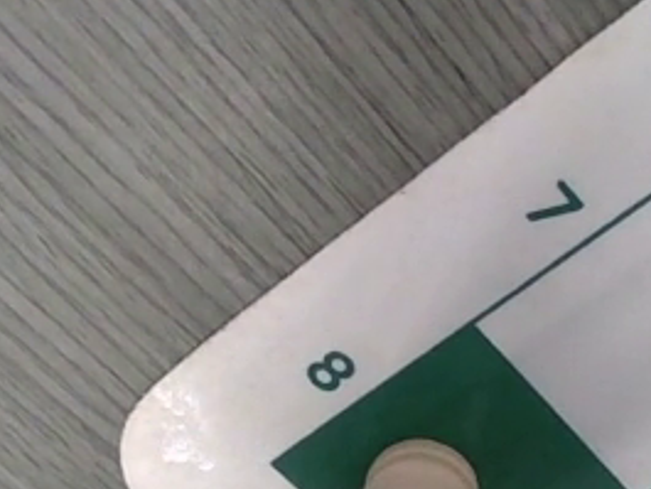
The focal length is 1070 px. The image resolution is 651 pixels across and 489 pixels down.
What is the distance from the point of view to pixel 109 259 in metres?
0.14

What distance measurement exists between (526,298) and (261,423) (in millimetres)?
41

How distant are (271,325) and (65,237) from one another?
0.03 meters

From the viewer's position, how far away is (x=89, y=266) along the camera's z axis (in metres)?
0.14

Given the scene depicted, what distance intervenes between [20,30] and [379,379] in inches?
2.41

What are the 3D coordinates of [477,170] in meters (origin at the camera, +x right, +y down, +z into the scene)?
(0.019, -0.009, 0.130)

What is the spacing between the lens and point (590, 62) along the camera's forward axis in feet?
0.40

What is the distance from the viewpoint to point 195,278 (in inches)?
5.58

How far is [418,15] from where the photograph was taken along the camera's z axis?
0.12 meters

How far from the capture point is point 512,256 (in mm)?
133

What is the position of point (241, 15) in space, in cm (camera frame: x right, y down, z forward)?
(-0.9, -2.6, 12.7)

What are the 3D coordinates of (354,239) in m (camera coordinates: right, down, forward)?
(0.004, 0.000, 0.135)

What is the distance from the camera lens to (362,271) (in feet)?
0.45

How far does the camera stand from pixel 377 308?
0.456ft

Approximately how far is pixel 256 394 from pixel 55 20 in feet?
0.17

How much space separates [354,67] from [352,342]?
0.119 ft

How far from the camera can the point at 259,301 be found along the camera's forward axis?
14.1 centimetres

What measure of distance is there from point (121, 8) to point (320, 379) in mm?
53
